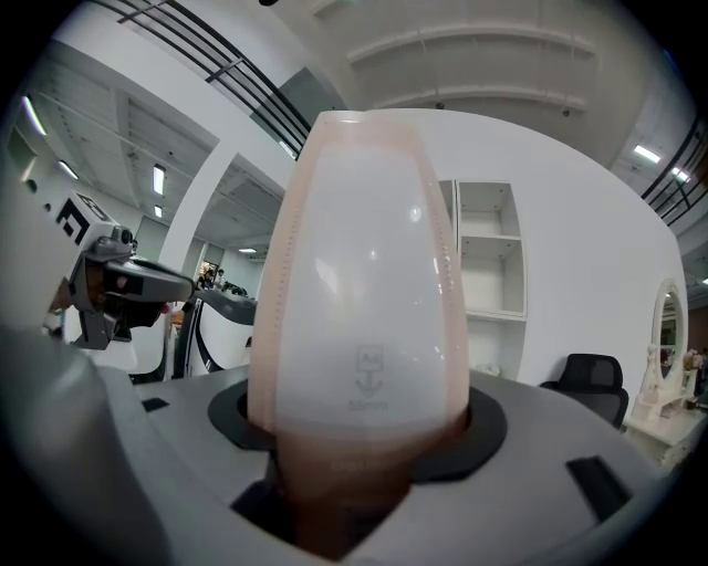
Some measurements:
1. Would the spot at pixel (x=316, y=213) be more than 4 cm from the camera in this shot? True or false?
true
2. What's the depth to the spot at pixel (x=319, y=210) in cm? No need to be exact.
8 cm
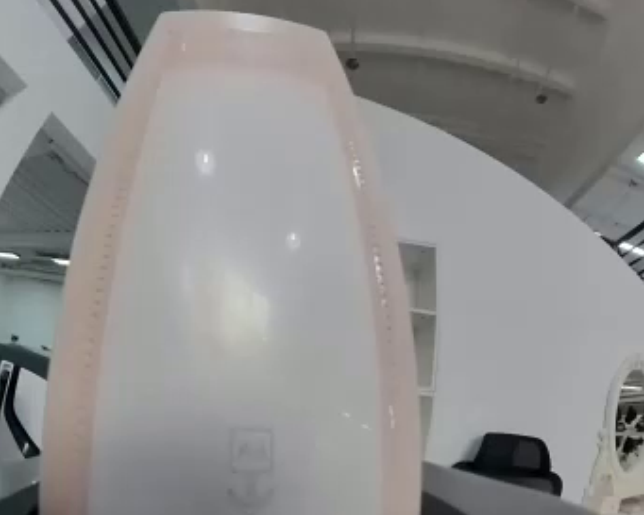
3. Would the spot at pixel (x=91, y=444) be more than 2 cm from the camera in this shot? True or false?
true
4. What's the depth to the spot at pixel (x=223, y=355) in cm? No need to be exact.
6 cm
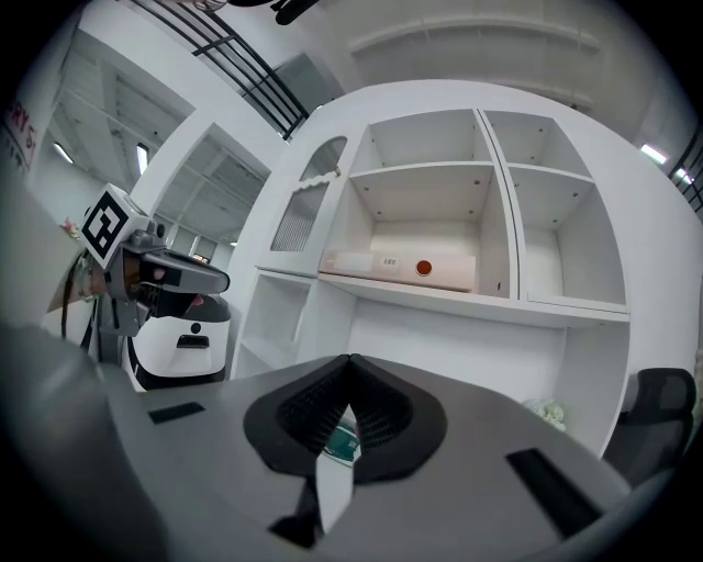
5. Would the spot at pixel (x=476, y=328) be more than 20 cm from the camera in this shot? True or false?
true
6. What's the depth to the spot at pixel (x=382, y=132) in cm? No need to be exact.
51 cm
